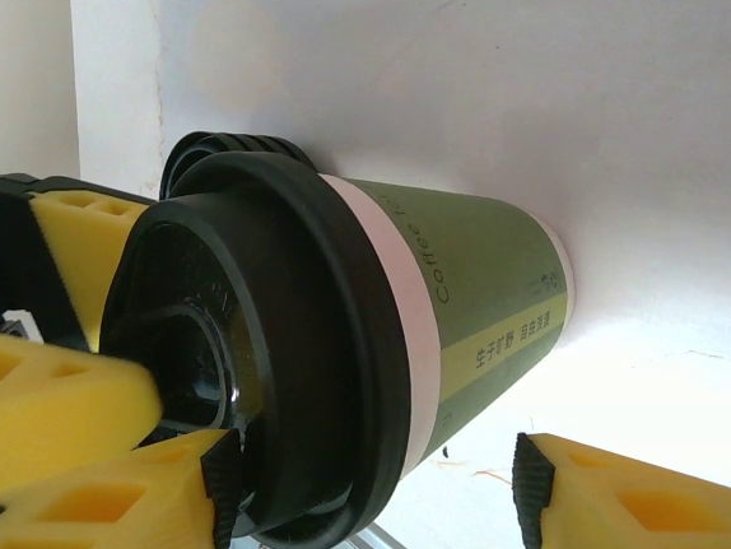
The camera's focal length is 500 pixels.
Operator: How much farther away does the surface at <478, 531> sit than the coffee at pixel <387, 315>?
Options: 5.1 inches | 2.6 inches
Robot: 5.1 inches
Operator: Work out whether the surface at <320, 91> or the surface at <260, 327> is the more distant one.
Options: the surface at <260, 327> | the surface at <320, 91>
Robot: the surface at <320, 91>
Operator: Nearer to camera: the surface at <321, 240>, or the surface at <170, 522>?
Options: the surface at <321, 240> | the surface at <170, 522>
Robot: the surface at <170, 522>
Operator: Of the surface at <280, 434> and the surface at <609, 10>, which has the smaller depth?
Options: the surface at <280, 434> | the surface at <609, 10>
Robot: the surface at <280, 434>
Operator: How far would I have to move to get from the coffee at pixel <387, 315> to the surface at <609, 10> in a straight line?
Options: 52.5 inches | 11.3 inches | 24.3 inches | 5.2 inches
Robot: 5.2 inches
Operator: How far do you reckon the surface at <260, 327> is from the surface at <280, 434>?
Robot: 0.7 inches
